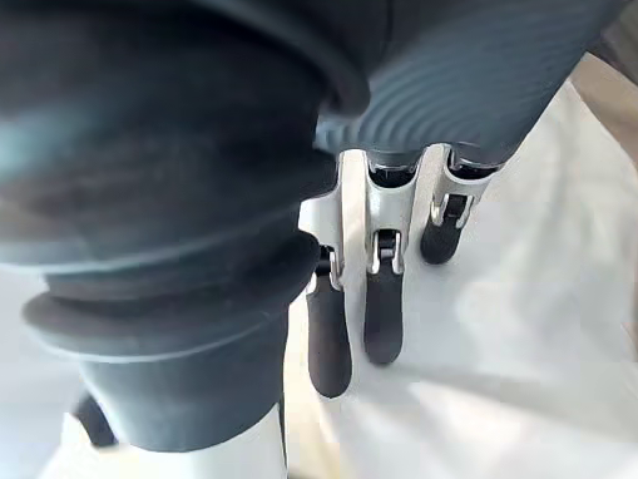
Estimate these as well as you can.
Estimate the camera's range to the surface at column 236, row 464. Answer in inches.
The depth is 2.8 in.
Find the depth of the surface at column 411, row 107. Answer in inches.
That's 3.2 in.
How much distance lies between the surface at column 413, row 369 and the surface at column 411, row 107, point to point, in inches?
About 5.0 in.
